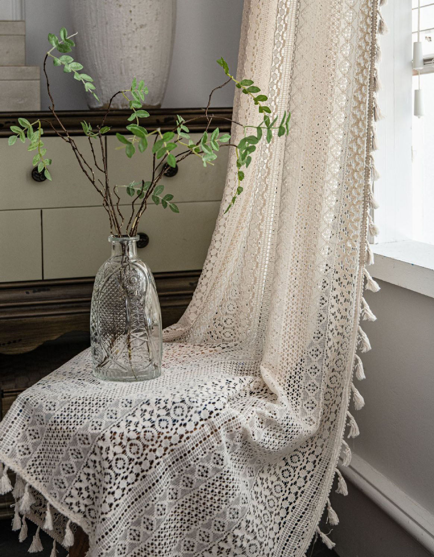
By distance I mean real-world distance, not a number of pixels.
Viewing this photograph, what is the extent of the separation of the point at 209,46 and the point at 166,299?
33.2 inches

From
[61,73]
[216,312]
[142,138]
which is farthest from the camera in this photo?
[61,73]

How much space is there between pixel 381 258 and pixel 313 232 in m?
0.26

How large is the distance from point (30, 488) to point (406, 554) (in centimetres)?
80

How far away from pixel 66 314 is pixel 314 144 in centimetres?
69

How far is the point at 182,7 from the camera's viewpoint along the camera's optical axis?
1696mm

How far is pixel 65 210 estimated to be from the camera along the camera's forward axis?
133 centimetres

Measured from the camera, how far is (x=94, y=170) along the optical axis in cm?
133

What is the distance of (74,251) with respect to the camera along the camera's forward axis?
1.35 m

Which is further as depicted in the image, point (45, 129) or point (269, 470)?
point (45, 129)

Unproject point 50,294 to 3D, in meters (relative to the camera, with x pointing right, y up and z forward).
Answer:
(-0.39, -0.04, 1.33)

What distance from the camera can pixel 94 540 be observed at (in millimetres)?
839

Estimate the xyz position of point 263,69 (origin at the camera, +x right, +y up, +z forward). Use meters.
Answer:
(0.10, 0.43, 1.16)

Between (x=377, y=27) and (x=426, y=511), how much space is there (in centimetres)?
94

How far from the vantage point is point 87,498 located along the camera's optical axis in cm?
87

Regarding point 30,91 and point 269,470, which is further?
point 30,91

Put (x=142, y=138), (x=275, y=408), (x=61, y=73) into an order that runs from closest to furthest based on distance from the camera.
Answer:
(x=142, y=138) < (x=275, y=408) < (x=61, y=73)

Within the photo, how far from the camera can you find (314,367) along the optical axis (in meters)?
1.05

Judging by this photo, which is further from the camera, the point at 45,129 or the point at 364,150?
the point at 45,129

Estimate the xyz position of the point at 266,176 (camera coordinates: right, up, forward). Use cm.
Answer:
(10, 21, 115)

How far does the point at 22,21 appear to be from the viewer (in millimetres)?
1378

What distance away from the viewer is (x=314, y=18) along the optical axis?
1040mm

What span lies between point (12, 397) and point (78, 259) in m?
0.37
